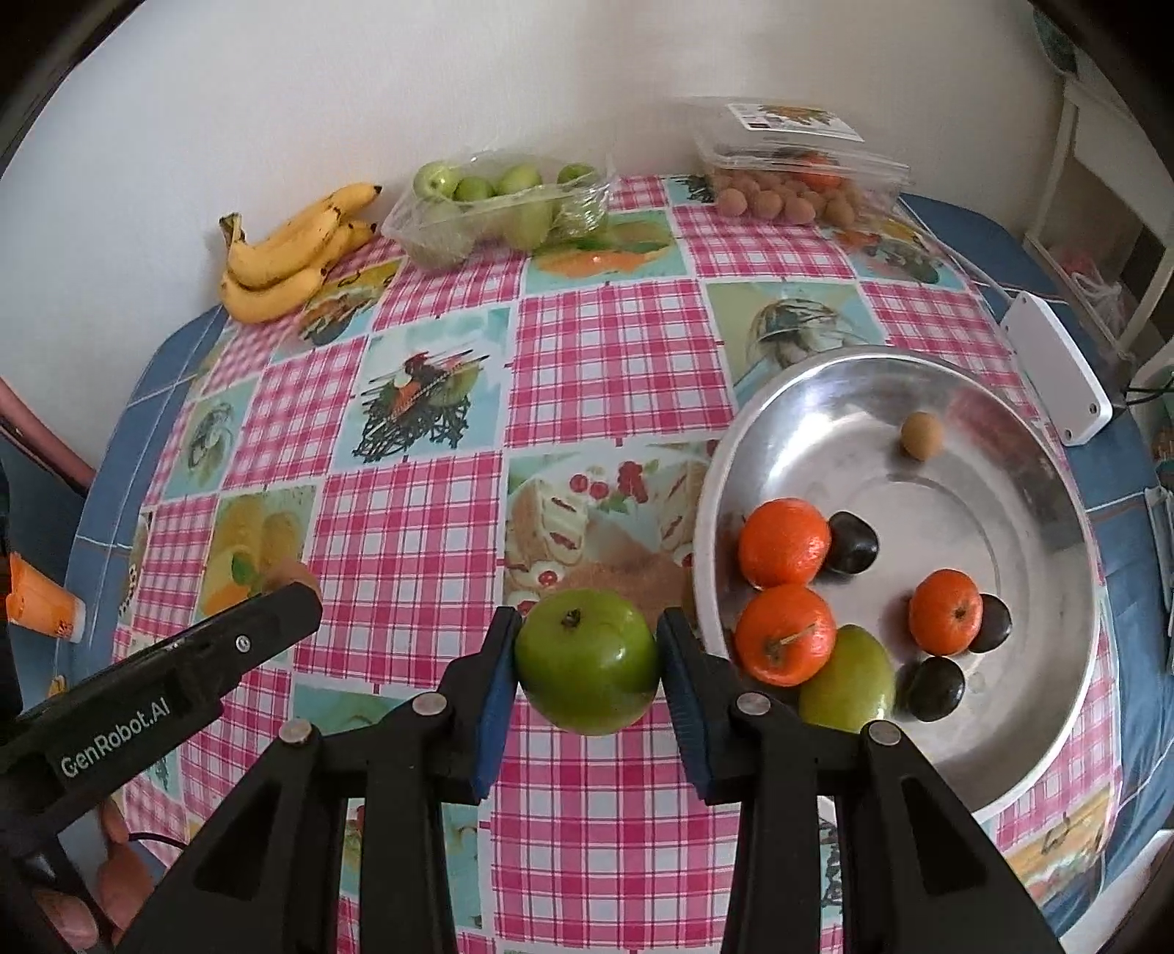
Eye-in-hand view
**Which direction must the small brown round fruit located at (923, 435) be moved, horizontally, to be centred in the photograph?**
Left.

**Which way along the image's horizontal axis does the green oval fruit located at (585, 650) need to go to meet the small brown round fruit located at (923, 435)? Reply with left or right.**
Right.

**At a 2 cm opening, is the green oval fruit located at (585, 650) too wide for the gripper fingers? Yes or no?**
Yes.

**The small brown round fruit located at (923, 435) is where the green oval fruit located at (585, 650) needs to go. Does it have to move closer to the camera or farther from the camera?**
Farther.

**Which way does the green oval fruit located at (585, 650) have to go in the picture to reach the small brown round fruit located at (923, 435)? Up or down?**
Up.

